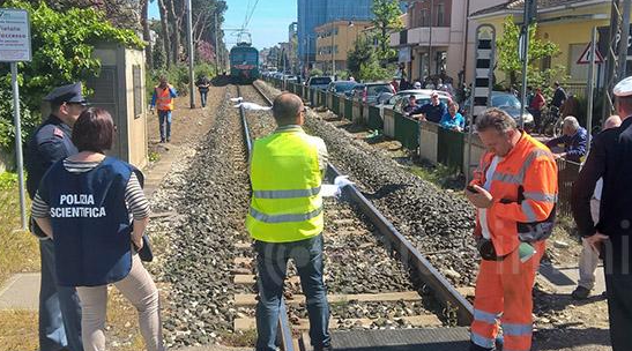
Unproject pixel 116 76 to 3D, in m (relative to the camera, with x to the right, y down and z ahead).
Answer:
(-3.74, -1.85, 12.92)

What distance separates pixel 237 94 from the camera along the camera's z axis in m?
49.2

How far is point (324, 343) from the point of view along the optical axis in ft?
15.7

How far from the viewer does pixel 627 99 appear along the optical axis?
4419 mm

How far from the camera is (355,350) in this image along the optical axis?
512cm

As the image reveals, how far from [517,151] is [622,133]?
730 millimetres

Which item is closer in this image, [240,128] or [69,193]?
[69,193]

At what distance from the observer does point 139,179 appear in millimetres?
4114

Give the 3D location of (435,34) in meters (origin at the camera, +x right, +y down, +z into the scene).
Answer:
(8.67, -10.30, 49.78)

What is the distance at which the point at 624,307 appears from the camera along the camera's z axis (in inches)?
173

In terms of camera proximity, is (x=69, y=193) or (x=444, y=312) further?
(x=444, y=312)

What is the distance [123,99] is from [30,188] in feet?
28.0

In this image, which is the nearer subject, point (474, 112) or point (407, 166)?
point (474, 112)

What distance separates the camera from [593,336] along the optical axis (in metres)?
5.66

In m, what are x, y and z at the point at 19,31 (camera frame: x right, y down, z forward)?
(-3.51, -1.70, 8.17)

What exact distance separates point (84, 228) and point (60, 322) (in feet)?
5.02

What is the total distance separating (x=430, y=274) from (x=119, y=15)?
699 inches

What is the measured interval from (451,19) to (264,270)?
4808 centimetres

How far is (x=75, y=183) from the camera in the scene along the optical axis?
3895 mm

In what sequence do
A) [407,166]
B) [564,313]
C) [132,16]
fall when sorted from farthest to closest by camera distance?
[132,16], [407,166], [564,313]

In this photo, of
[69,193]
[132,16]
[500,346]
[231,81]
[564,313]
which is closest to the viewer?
[69,193]

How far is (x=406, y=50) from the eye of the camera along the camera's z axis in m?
58.1

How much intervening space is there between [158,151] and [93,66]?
224 inches
